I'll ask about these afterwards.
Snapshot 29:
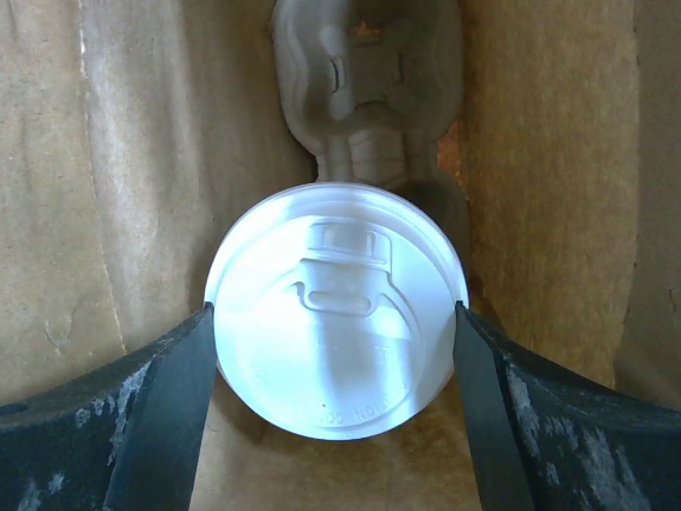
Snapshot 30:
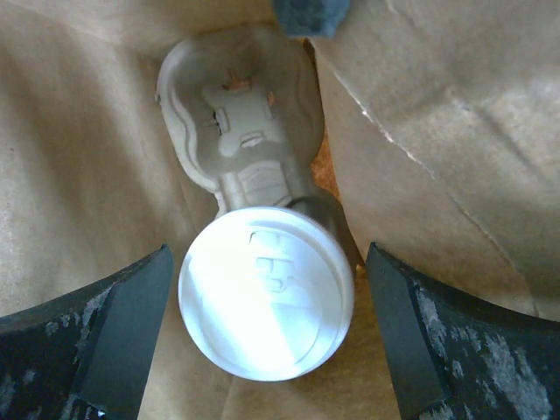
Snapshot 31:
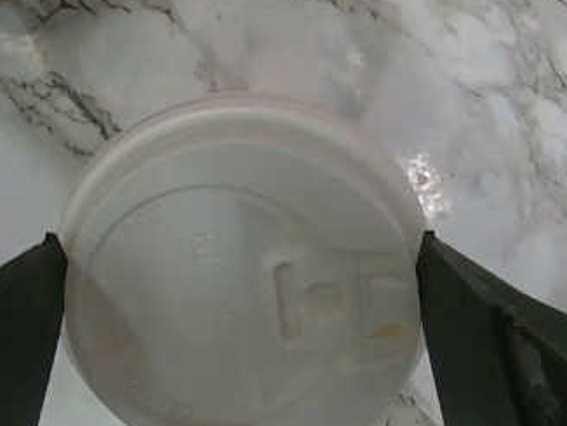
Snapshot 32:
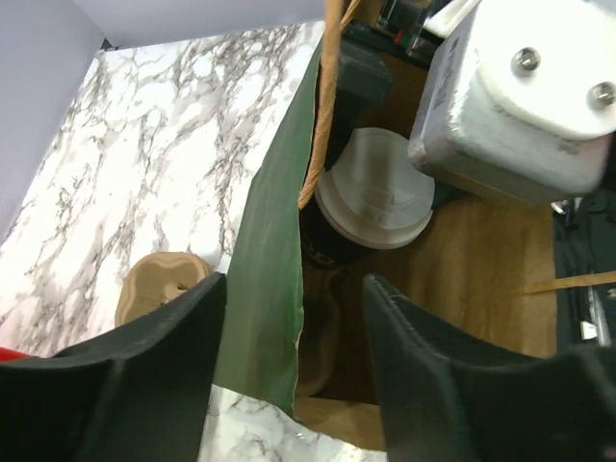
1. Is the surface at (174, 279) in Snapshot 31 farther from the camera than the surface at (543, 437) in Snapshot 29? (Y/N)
Y
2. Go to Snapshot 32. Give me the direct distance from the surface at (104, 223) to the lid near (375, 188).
about 46.3 cm
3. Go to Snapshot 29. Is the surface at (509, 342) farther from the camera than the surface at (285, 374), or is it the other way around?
the surface at (285, 374)
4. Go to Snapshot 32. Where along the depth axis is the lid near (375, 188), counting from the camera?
about 25.3 cm
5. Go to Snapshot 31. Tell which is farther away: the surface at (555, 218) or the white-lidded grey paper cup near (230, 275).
the surface at (555, 218)
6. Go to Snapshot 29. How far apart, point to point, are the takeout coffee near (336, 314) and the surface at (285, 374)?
about 2.6 cm
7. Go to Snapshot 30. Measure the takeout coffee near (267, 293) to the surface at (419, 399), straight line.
about 7.1 cm
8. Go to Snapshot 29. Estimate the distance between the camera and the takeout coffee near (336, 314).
about 14.5 cm
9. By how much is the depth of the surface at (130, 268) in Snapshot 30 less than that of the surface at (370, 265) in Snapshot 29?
2.0 cm
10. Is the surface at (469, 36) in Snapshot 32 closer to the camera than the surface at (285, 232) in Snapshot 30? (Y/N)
Y
